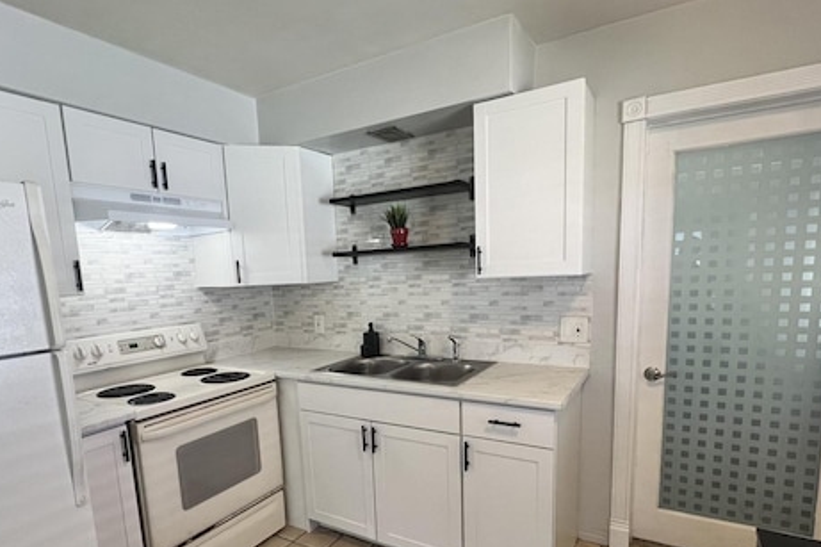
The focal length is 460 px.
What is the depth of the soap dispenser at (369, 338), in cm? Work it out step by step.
Edges: (370, 321), (370, 358)
Physical size ≈ 22.1 cm
Size in pixels = 358 − 321 = 37 px
Depth = focal length × physical size / size in pixels = 460 × 22.1 / 37 = 274.8 cm
